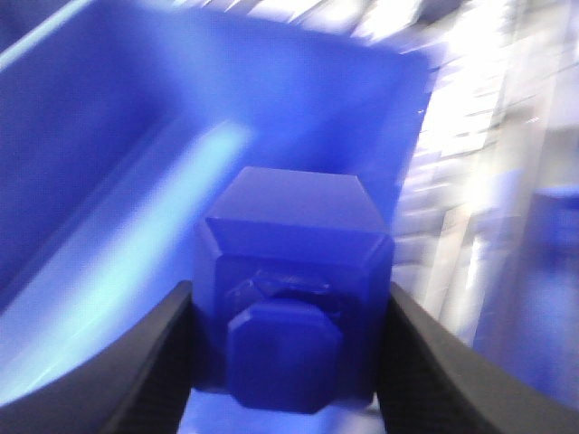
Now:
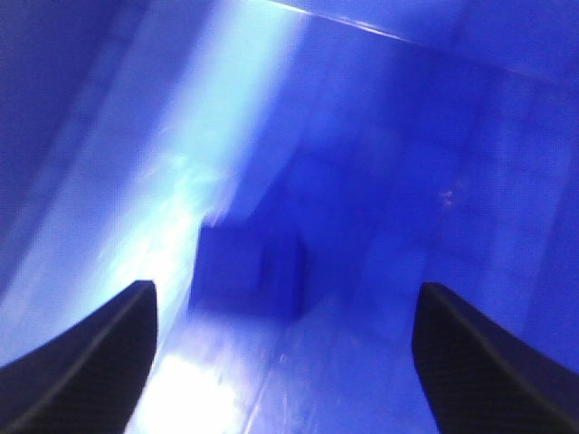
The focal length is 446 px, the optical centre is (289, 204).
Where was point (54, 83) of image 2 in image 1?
[109, 132]
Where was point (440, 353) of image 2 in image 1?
on the gripper
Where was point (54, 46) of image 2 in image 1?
[114, 112]
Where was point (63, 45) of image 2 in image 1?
[119, 113]
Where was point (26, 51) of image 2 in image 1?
[100, 111]
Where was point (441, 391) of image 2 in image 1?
on the gripper
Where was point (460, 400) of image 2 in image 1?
on the gripper
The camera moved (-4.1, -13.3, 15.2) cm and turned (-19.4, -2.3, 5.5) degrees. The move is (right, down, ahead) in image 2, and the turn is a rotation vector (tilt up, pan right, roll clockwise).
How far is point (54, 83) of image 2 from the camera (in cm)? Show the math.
In image 1: (109, 132)
Lens distortion: small
Corrected for the turn = (109, 132) rotated by (19.4, 2.3, -5.5) degrees = (96, -16)
Shift in y = -16 - 83 = -99 px
Pixels from centre = -16 - 204 = -220 px
Depth = (focal length * move down - pixels from centre * move ahead) / shift = (446 * (-13.3) - (-220) * 15.2) / (-99) = (-5931.8 - (-3344)) / (-99) = -2587.8 / (-99) = 26.1 cm
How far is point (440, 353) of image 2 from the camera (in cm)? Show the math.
In image 1: it moves with the camera, so can't triangulate
Depth ≈ 10.4 cm
